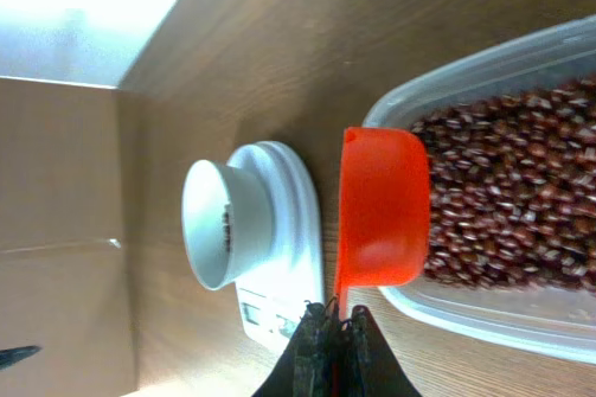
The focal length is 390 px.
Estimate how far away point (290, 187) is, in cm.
34.5
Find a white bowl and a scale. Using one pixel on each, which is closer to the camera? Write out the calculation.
White bowl: pixel (234, 189), depth ≈ 32.9 cm
Scale: pixel (275, 288), depth ≈ 38.8 cm
Comparison: 32.9 < 38.8
Closer to the camera: white bowl
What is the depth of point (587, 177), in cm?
15.8
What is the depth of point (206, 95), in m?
0.566
